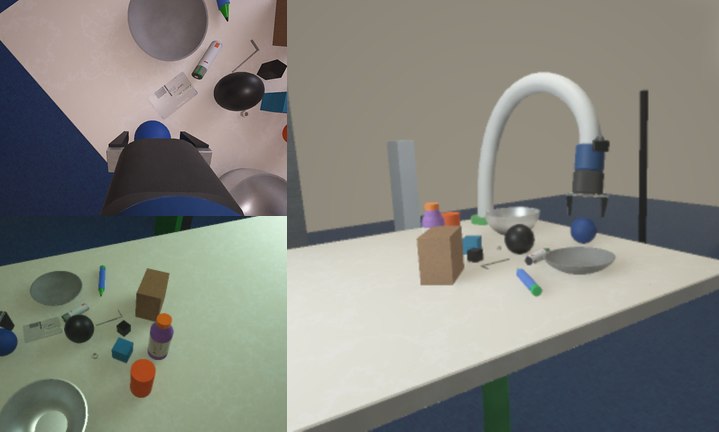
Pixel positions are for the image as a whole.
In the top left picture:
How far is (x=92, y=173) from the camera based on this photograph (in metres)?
0.933

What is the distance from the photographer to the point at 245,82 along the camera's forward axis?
0.164 metres

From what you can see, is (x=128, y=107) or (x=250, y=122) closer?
(x=128, y=107)

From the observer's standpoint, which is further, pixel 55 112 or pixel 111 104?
pixel 55 112

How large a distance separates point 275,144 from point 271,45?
0.210 metres

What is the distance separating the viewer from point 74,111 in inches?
8.01

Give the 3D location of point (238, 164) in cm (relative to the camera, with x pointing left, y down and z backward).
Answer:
(-20.3, 12.2, -23.9)

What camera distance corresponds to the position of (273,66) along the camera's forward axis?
0.206m

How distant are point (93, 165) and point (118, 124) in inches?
36.34

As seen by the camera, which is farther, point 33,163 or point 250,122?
point 33,163

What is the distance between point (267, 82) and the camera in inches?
9.21

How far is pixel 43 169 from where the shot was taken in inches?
35.28

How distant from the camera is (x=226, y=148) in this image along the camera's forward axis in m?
0.235

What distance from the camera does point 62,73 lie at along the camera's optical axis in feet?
0.650

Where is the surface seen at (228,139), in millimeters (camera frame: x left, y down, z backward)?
(-177, 65, -234)

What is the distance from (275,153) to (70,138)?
3.626ft

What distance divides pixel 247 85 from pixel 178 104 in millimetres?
104
